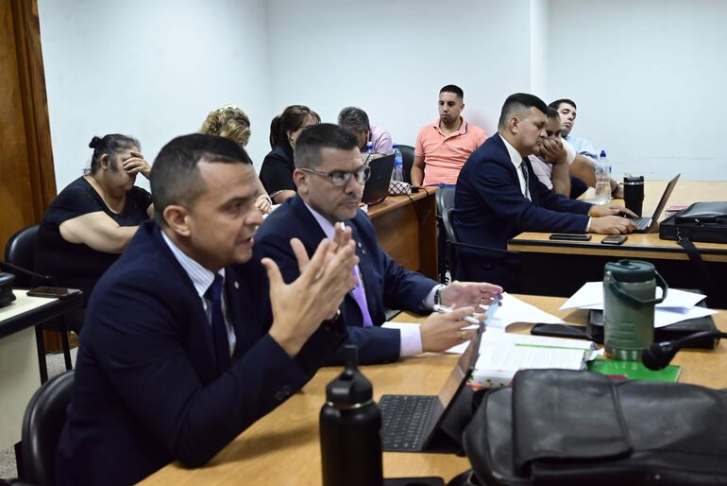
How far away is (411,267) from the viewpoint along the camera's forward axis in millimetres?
5445

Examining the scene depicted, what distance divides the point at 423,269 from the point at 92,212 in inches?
115

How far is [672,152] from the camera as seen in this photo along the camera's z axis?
21.4 feet

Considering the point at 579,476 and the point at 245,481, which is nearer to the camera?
the point at 579,476

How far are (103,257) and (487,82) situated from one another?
406 cm

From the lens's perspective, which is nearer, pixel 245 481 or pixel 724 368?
pixel 245 481

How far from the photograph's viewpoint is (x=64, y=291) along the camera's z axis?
8.95 feet

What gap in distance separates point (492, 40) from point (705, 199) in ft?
9.05

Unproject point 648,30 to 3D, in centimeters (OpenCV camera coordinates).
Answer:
(247, -184, 644)

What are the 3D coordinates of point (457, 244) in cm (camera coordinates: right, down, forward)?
(46, 1, 365)

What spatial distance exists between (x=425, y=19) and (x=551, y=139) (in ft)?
9.15

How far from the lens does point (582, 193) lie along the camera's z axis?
4.72 meters

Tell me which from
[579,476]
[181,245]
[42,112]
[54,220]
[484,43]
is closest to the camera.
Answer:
[579,476]

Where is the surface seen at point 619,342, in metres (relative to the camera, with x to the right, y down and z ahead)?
(0.60, 0.23, 1.73)

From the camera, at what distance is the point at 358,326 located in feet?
6.29

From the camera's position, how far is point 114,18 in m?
4.93

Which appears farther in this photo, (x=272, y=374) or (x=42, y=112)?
(x=42, y=112)

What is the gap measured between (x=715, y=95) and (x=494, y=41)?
1949 millimetres

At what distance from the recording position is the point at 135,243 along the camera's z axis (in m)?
1.46

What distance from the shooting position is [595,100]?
669cm

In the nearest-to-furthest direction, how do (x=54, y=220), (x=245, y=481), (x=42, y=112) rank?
(x=245, y=481)
(x=54, y=220)
(x=42, y=112)

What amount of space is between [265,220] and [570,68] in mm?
5315

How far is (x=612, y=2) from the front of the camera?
6488 mm
